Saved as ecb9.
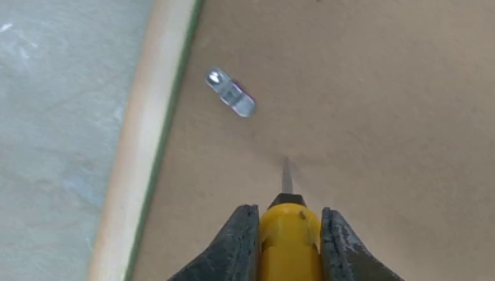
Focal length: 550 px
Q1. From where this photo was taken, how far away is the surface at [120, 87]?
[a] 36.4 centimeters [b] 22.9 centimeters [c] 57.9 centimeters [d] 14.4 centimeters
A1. b

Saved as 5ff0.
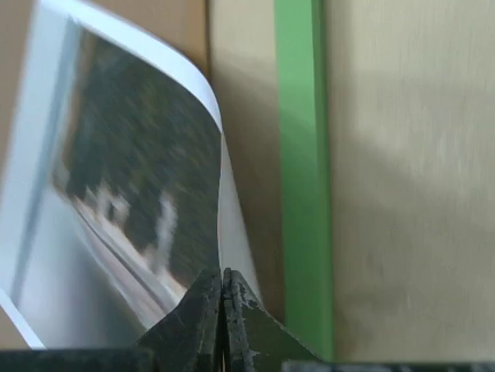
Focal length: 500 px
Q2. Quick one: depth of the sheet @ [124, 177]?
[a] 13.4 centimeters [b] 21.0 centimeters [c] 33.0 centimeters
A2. c

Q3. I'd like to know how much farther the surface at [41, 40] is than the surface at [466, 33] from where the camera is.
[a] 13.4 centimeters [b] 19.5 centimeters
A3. b

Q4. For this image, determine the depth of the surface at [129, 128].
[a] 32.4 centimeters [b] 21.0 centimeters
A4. a

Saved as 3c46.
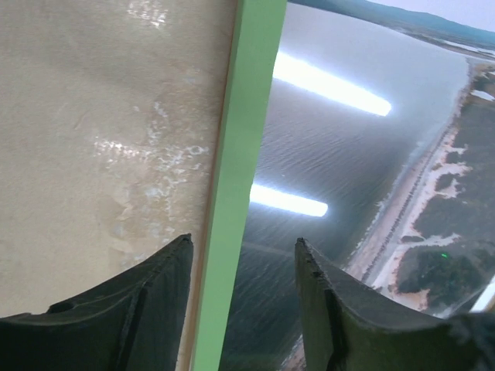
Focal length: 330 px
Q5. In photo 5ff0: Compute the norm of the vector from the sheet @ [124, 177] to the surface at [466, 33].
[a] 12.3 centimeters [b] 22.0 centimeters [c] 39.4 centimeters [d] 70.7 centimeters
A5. b

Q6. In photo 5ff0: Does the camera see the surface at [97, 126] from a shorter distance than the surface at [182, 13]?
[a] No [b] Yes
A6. a

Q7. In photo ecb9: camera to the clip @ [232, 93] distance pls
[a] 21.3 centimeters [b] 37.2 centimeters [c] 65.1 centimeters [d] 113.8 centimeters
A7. a

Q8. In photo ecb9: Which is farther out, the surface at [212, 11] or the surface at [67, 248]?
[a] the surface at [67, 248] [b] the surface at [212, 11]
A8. a

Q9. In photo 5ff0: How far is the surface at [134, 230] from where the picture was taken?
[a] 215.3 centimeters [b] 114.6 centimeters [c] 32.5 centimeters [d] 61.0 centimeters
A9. c

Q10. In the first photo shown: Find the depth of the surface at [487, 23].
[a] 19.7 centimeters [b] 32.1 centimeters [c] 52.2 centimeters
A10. a

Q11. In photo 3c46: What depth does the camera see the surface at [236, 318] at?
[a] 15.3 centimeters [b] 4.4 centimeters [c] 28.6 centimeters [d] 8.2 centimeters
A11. c

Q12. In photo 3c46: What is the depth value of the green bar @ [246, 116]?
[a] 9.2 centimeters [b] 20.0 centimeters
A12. b

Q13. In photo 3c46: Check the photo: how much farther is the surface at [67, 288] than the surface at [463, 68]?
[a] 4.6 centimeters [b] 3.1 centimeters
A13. a

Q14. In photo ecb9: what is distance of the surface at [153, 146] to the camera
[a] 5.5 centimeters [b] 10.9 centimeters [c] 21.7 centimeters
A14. c

